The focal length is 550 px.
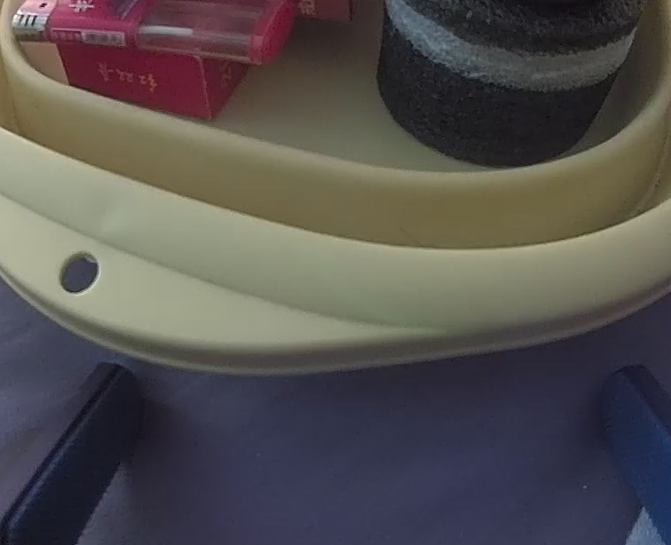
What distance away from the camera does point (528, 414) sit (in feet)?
0.365

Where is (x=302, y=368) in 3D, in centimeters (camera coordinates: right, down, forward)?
(-0.6, 1.6, 9.1)

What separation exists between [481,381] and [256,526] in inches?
2.26

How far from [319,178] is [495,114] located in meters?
0.050

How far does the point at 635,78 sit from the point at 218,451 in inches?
5.64

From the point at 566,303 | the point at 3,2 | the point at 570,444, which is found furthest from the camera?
the point at 3,2

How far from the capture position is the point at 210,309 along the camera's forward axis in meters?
0.090

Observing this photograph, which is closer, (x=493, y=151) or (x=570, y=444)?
(x=570, y=444)

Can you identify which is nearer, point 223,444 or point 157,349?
point 157,349

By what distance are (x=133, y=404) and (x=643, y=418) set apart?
0.105 meters

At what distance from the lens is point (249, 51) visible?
0.402 feet

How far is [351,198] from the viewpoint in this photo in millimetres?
105

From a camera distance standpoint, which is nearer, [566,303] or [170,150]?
[566,303]

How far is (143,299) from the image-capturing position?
91 millimetres

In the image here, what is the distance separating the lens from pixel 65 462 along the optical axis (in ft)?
0.281

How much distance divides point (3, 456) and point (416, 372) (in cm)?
10.1

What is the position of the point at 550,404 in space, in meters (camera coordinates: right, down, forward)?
(0.047, 0.030, 0.112)

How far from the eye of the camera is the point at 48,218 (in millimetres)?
97

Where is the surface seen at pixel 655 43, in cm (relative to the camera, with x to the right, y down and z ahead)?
(9.2, -6.4, 12.7)

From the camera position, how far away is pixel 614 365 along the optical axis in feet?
0.376

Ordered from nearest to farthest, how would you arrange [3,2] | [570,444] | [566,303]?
1. [566,303]
2. [570,444]
3. [3,2]

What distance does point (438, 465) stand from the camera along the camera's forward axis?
4.25 inches
